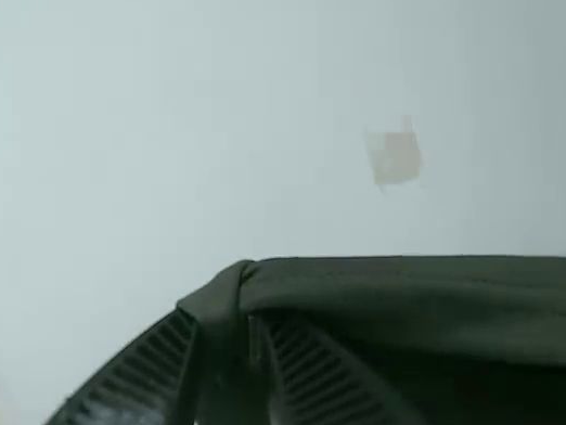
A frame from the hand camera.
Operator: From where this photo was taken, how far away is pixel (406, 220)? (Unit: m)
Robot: approximately 0.58 m
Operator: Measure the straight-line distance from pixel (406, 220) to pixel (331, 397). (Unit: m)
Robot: approximately 0.51 m
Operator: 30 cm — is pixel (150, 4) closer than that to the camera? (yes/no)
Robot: no
